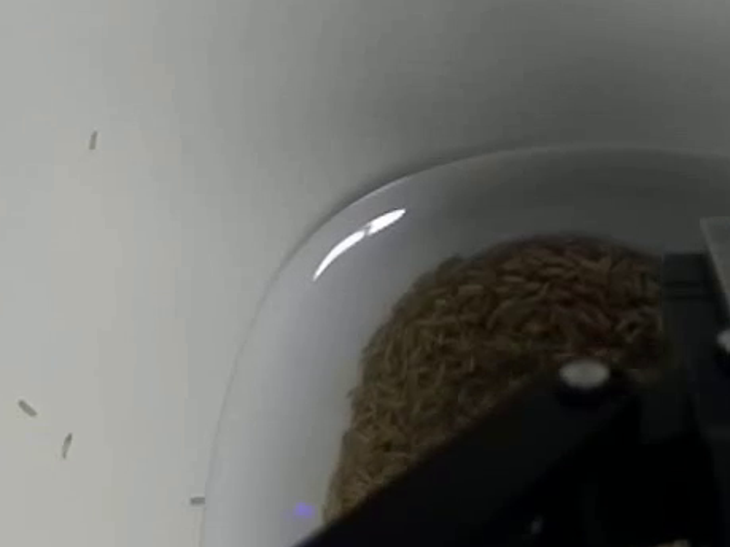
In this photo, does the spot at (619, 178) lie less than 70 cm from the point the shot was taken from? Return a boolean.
True

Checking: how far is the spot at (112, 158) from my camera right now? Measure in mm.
397 mm.

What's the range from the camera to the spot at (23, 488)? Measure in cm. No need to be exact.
The spot at (23, 488) sits about 38 cm away.

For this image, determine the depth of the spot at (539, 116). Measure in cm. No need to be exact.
Approximately 36 cm.

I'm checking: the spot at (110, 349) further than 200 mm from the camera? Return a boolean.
True

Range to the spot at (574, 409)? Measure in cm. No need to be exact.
Around 12 cm.

